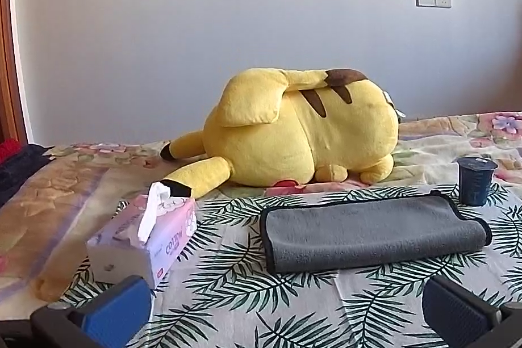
Tell me if the yellow plush toy would slide into a 6 inches opening without touching the sides. True or false?
=> False.
The leaf-print cloth and the grey towel: which is further from the camera?
=> The grey towel.
Not the pixel distance, the real one: how far is the leaf-print cloth seen at [286, 328] from the tissue box seen at [146, 248]?
=> Roughly 6.8 inches.
Which is the more faraway one, the dark blue cup or the yellow plush toy?
=> The yellow plush toy.
Could you estimate how far the tissue box is from the camera?
=> Roughly 17.3 inches.
